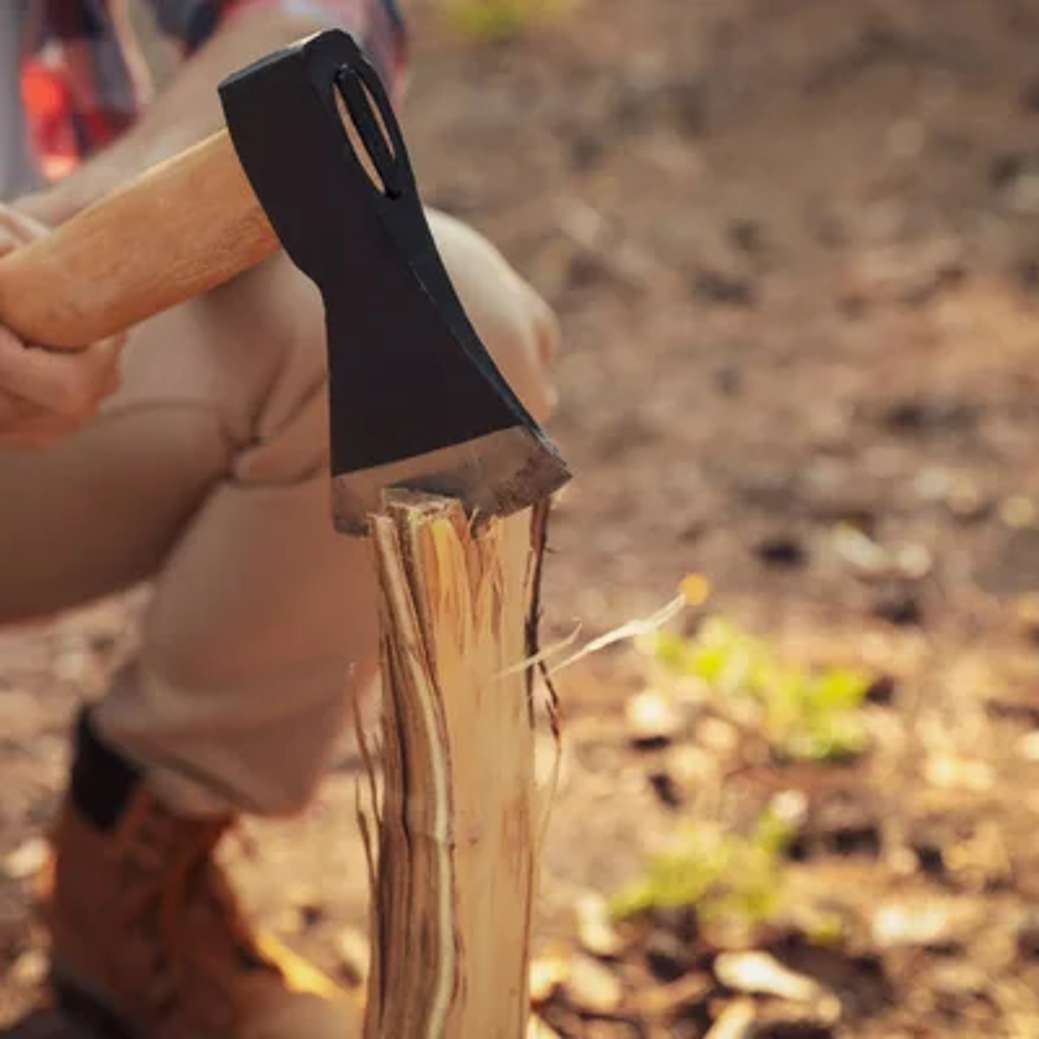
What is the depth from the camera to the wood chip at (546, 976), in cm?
230.3
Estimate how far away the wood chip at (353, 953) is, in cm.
246.7
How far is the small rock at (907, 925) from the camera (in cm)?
236.9
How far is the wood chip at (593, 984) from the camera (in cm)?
229.5
